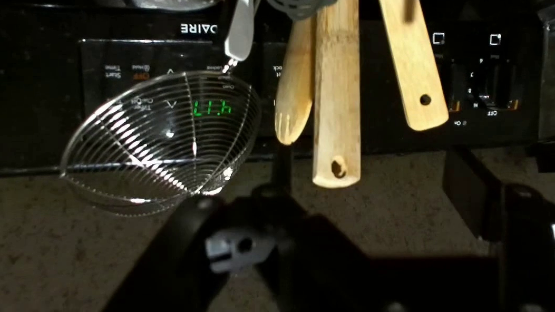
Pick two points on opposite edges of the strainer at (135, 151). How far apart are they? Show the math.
Real size ≈ 18.1 cm
Endpoints: (61, 176), (260, 111)
Apparent size = √((260 - 61)² + (176 - 111)²) = 209 px
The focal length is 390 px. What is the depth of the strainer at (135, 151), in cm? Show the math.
Distance = focal length × real size / apparent size = 390 × 18.1 / 209 = 33.8 cm
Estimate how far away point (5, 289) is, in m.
0.388
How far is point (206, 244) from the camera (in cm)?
9.9
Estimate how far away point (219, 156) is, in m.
0.371
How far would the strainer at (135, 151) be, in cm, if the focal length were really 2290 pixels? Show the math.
Distance = focal length × real size / apparent size = 2290 × 18.1 / 209 = 198.3 cm
